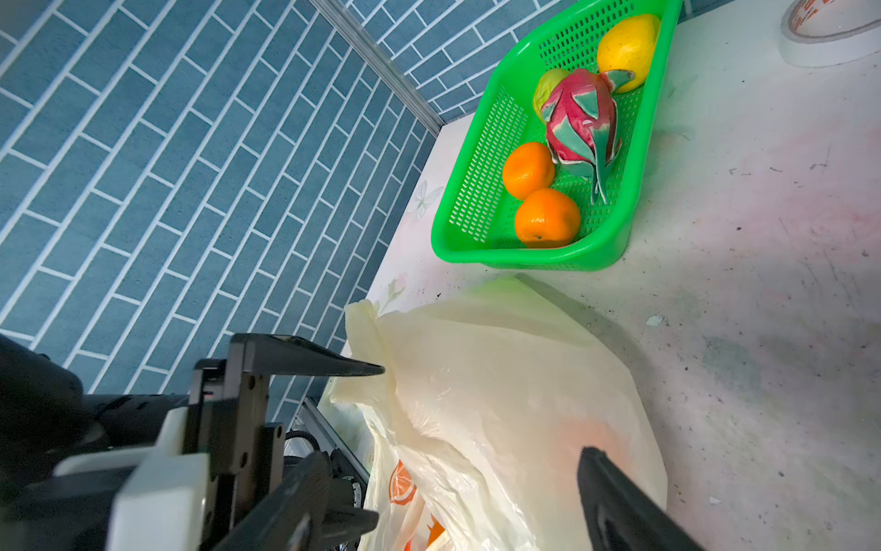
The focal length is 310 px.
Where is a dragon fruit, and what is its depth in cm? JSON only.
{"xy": [579, 109], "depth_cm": 36.7}
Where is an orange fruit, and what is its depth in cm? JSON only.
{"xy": [549, 216], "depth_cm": 36.3}
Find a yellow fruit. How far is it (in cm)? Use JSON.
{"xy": [625, 50], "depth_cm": 37.5}
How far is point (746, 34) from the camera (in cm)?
35.6
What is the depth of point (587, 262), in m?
0.322
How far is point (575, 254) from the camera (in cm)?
27.9
